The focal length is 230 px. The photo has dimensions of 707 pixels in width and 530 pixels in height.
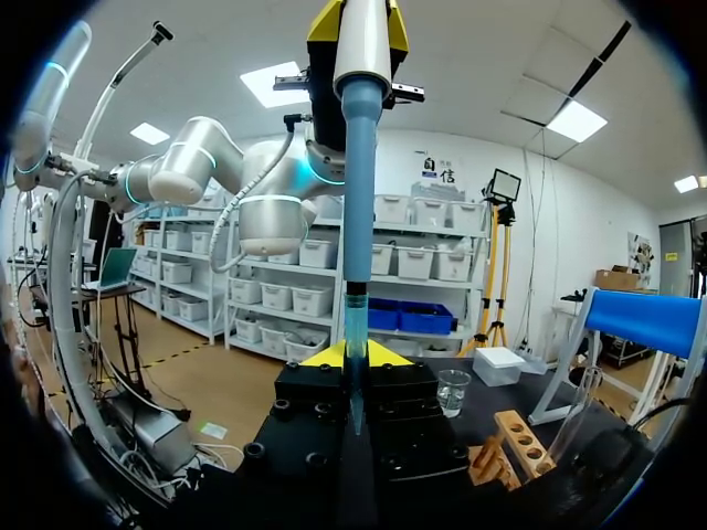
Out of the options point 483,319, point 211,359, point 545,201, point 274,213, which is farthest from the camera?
point 545,201

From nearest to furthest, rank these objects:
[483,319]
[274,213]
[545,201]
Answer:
[274,213] < [483,319] < [545,201]

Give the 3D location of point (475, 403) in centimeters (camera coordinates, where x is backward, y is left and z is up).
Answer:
(-38.3, -25.3, -31.4)

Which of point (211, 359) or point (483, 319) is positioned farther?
point (211, 359)

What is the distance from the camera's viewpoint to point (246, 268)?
254.8cm

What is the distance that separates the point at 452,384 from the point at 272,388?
1.64 meters

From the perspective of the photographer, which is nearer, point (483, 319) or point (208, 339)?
point (483, 319)

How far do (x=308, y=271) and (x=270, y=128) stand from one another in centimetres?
202.6

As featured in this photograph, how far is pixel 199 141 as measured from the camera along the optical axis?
342 mm

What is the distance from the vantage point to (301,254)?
1.98 meters

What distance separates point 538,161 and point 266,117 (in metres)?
3.44

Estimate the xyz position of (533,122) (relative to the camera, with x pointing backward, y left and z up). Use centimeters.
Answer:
(-160.6, -183.0, 142.2)

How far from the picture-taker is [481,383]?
46.8cm

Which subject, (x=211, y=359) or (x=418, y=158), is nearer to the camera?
(x=211, y=359)

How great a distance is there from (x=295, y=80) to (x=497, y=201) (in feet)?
5.99

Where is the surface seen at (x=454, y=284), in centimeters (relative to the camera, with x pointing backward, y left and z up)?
(-168.2, -74.1, -20.5)

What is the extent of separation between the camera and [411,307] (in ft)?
7.15

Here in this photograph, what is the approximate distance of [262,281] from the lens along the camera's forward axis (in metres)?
2.50

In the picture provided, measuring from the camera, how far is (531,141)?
6.422ft

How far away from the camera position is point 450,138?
2310 mm

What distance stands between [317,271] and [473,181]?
1.89 metres

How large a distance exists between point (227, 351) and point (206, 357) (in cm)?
26.8

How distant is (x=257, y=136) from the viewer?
2.71m
